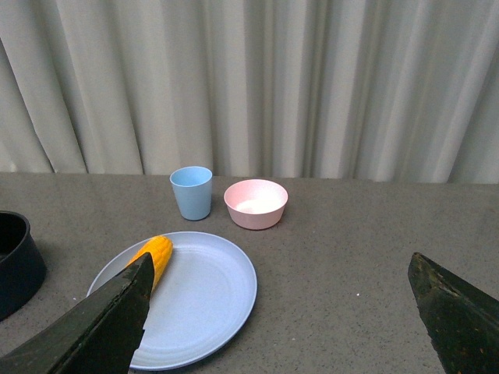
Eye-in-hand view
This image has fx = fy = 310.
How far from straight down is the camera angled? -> 61°.
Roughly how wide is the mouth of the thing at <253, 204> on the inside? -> 0.12 meters.
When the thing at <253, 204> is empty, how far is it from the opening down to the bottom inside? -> 0.04 meters.
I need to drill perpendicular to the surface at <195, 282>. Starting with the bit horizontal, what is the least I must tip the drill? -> 89°.
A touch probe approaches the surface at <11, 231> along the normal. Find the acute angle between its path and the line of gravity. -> 84°.
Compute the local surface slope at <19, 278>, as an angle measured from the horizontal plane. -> 85°.
